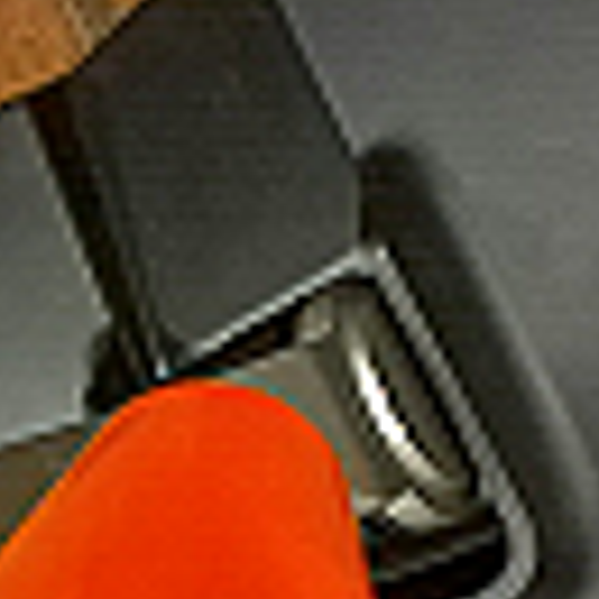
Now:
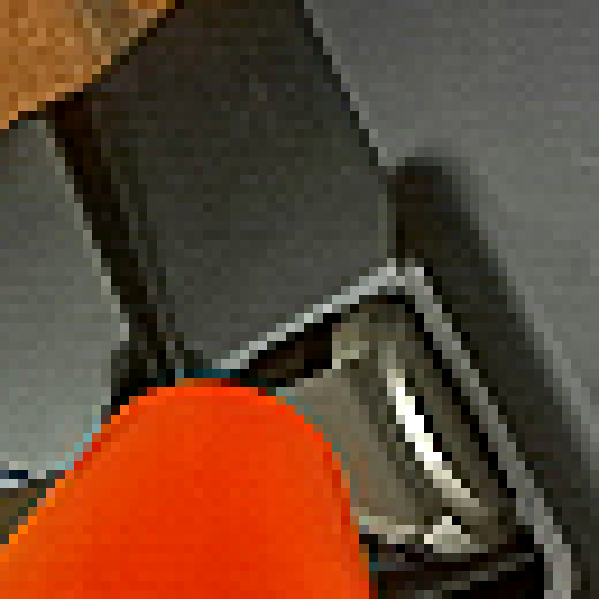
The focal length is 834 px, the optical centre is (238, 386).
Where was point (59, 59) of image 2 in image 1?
[41, 49]
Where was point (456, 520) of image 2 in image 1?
[418, 493]
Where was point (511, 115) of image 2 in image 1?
[474, 101]
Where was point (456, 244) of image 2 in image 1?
[419, 225]
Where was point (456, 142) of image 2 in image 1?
[421, 128]
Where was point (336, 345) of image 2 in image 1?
[303, 324]
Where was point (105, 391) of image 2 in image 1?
[86, 373]
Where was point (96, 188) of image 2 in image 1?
[75, 176]
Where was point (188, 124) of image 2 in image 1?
[165, 112]
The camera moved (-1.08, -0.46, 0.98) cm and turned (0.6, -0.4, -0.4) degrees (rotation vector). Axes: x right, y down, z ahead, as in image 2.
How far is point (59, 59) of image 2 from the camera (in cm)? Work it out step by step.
Same point in image 1: (41, 49)
Lens distortion: small
Without the rotation = (41, 49) rotated by (-0.6, 0.4, 0.4) degrees = (50, 58)
Parallax in x = 50 - 59 = -9 px, too small to triangulate
Depth by eye: about 86.0 cm
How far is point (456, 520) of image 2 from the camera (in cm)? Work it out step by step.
Same point in image 1: (418, 493)
Lens distortion: small
Without the rotation = (418, 493) rotated by (-0.6, 0.4, 0.4) degrees = (424, 503)
Parallax in x = 424 - 456 = -32 px
Pixels from centre = 424 - 238 = 186 px
Depth = (focal length * move right - pixels from centre * move ahead) / parallax = (834 * (-1.08) - 186 * 0.98) / (-32) = (-900.72 - 182.28) / (-32) = -1083 / (-32) = 33.8 cm
